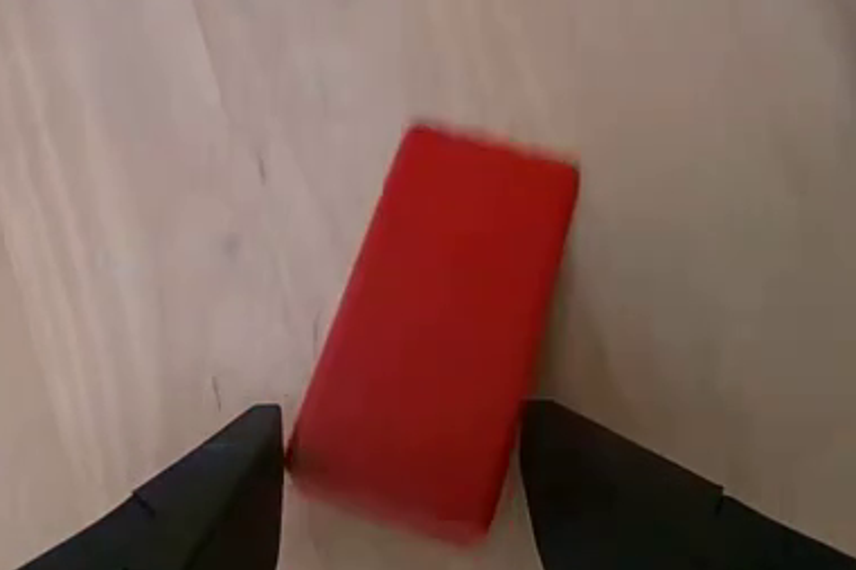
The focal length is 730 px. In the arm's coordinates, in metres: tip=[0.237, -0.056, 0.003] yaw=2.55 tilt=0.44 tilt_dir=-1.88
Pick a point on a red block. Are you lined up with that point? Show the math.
Red block: at (431, 318)
Where the gripper would land: (402, 448)
Error right in the picture ~ 0.004 m
Error up in the picture ~ 0.019 m
Picture right, in the arm's axes = (cos(yaw), sin(yaw)) = (cos(2.55), sin(2.55)) = (-0.830, 0.558)
Picture up, in the arm's axes = (-sin(yaw), cos(yaw)) = (-0.558, -0.830)
Move = error right * picture right + error up * picture up = 0.004 * (-0.830, 0.558) + 0.019 * (-0.558, -0.830) = (-0.014, -0.014) m
Goal = tip + move = (0.237, -0.056) + (-0.014, -0.014) = (0.223, -0.070) m
Distance to move = sqrt((-0.014)**2 + (-0.014)**2) = 0.01980 m
Lined up (within 0.02 m)? 0.01980 < 0.02, so yes
